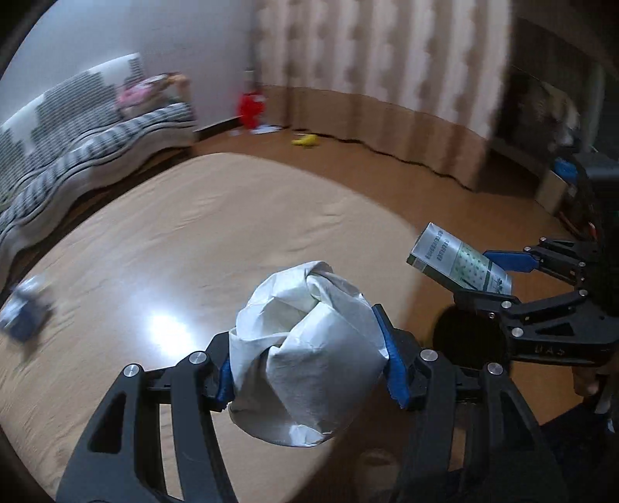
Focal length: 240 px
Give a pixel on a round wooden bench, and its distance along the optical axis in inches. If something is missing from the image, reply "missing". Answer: <217, 240>, 11.2 inches
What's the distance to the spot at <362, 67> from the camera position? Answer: About 51.8 inches.
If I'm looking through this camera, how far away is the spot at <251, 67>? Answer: About 68.7 inches.
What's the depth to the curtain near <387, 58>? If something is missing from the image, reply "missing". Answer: About 46.6 inches.
